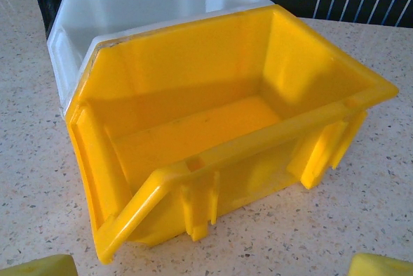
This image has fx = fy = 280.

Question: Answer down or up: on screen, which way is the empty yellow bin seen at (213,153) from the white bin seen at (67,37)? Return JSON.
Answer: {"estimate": "down"}

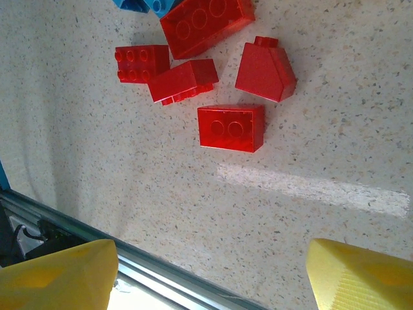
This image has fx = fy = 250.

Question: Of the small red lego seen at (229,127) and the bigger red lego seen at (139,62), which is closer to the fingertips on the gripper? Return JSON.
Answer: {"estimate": "small red lego"}

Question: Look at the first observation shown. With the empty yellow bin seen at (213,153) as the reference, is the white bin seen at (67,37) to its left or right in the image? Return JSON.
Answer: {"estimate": "left"}

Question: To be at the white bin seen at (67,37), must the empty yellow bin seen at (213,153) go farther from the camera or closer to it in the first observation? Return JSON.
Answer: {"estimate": "farther"}

